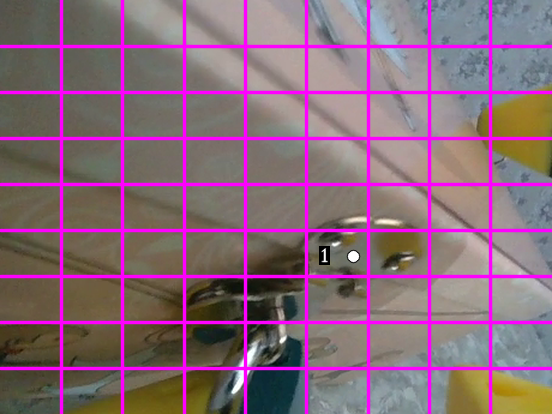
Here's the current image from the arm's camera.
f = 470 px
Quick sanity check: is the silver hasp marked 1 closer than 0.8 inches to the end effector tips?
Nope

